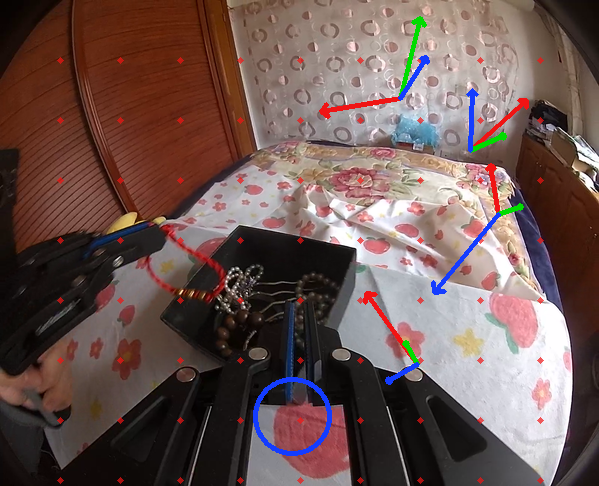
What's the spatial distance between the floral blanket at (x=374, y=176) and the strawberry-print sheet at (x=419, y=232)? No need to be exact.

About 0.42 m, straight-line.

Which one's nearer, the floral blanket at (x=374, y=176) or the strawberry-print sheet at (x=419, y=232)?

The nearer one is the strawberry-print sheet.

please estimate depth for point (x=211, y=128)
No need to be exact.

1.02 m, roughly.

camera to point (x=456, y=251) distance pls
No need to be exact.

Its depth is about 0.53 m.

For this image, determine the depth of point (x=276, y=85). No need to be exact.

Looks like 1.67 m.

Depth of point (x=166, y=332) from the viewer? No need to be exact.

Its depth is about 0.22 m.

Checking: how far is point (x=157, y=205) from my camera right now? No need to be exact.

About 0.85 m.

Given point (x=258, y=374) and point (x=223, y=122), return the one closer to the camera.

It looks like point (x=258, y=374) is nearer.

